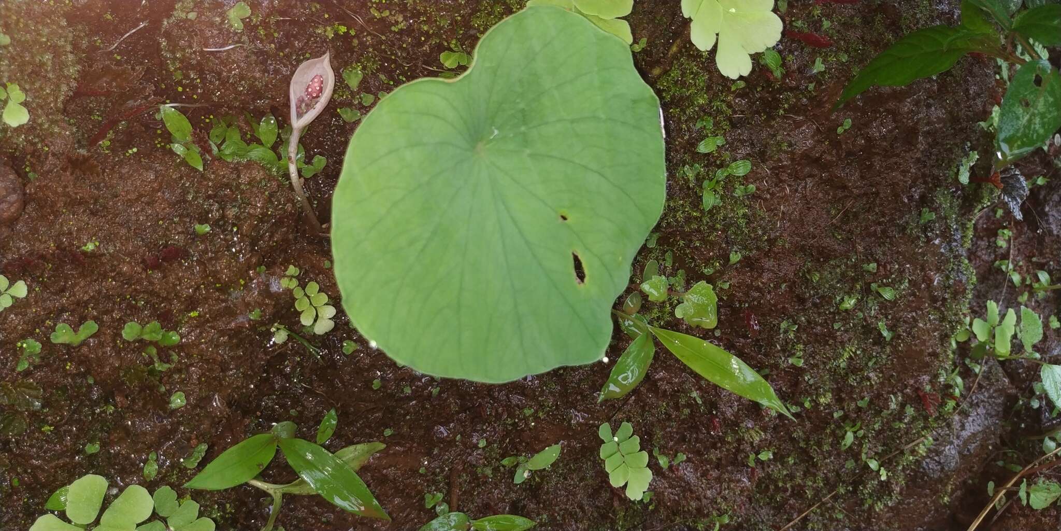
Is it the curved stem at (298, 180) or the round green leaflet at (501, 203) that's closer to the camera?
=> round green leaflet
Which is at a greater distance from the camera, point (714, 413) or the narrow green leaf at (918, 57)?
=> point (714, 413)
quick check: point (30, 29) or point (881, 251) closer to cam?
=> point (30, 29)
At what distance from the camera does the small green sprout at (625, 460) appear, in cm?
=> 20.8
